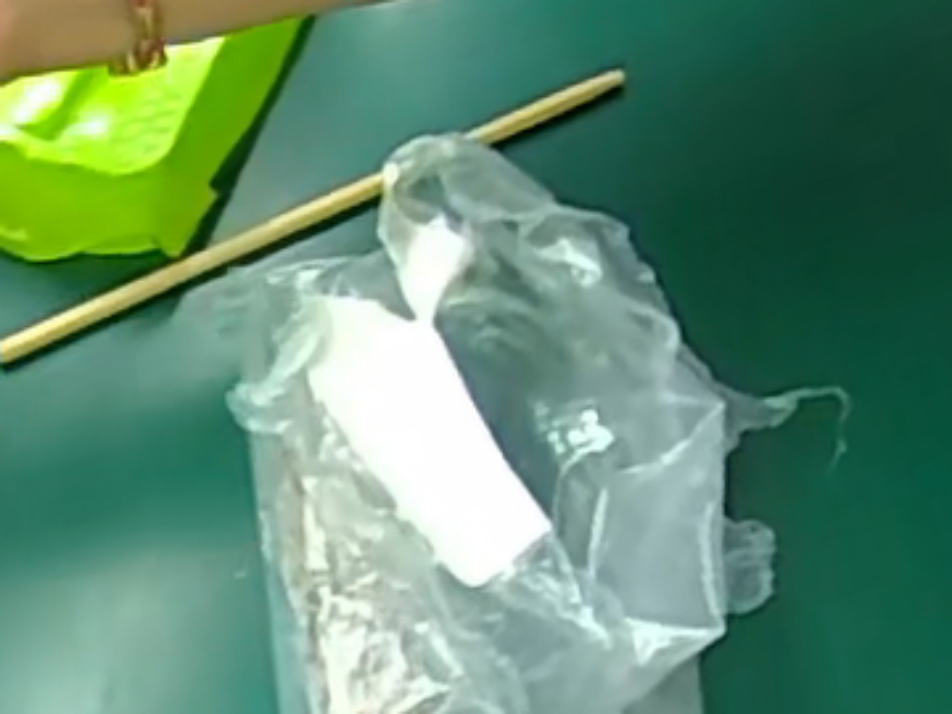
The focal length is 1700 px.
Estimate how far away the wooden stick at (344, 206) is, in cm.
44.0
